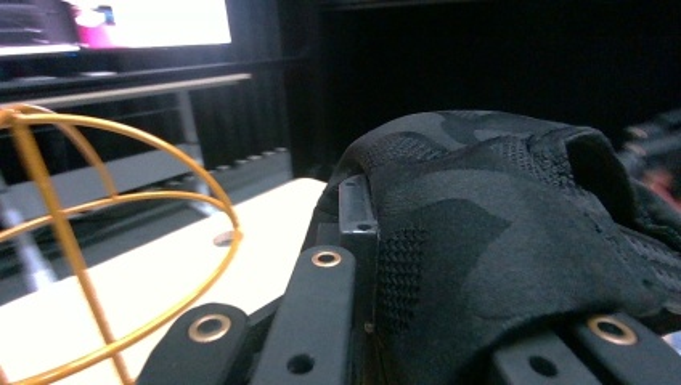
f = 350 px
Prompt: Tell me the distance from the viewpoint to the point at <482, 241>.
Response: About 6.9cm from the camera.

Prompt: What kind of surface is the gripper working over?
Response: It's over a pale, light-colored tabletop.

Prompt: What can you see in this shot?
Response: A dark camo-patterned fabric item at the gripper, a yellow-orange wire frame, a pale tabletop and a bright screen in the background.

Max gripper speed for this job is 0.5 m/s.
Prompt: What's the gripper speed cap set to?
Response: The gripper speed is capped at 0.5 m/s.

Prompt: When you look at this picture and think about how far things are from the camera, which would you say is nearer, the surface at <347, 238> or the surface at <249, 122>?
Response: Should be the surface at <347, 238>.

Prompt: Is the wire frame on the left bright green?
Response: No, the wire frame on the left is yellow-orange.

Prompt: Please tell me the depth of the surface at <288, 215> as seen from the camera.
Response: The camera is 59.2cm from the surface at <288, 215>.

